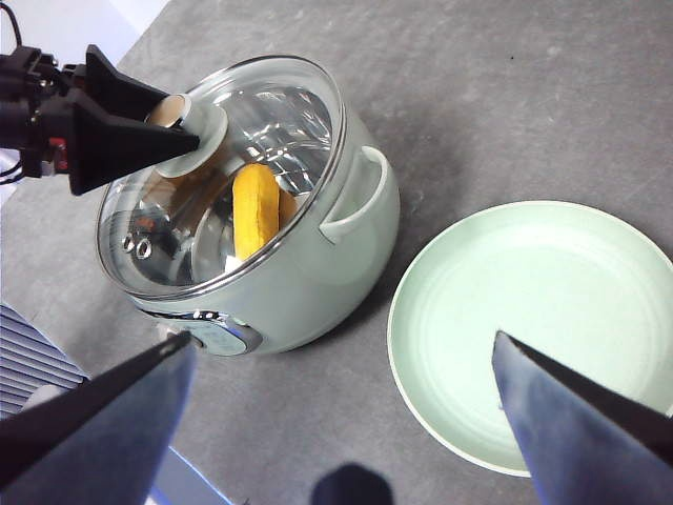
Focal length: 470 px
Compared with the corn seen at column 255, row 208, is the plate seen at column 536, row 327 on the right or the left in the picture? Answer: right
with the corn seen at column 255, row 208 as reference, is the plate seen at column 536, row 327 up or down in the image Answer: down
